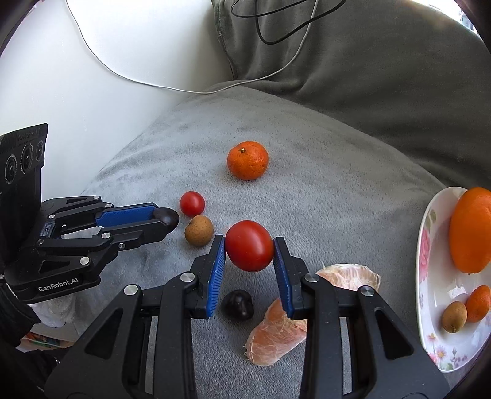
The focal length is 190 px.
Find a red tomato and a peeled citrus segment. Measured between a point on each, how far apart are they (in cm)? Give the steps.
Red tomato: pixel (249, 247), depth ~ 10.6 cm
Peeled citrus segment: pixel (276, 334), depth ~ 9.5 cm
Difference in the image plane ~ 6.2 cm
Depth difference = 10.6 - 9.5 = 1.1 cm
Distance = sqrt(difference in the image plane**2 + depth difference**2) = sqrt(6.2**2 + 1.1**2) = 6.3 cm
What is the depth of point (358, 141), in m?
0.191
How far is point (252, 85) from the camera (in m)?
0.312
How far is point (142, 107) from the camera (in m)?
0.291
